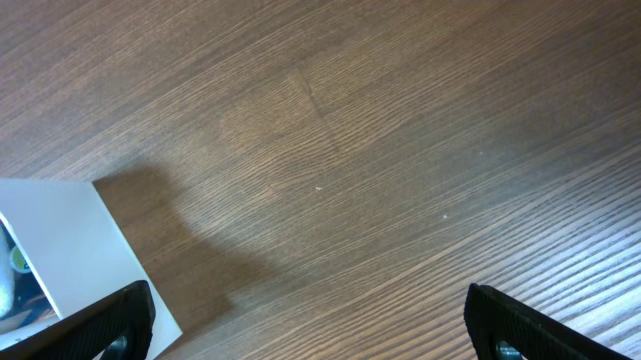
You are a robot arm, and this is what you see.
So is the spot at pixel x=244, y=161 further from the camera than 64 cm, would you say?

no

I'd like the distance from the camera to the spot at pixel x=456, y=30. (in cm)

30.8

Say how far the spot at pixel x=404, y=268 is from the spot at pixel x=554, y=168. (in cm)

16.5

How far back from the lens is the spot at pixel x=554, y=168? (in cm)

29.4

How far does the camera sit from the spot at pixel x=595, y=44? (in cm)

29.6

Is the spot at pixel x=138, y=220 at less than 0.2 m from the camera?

no

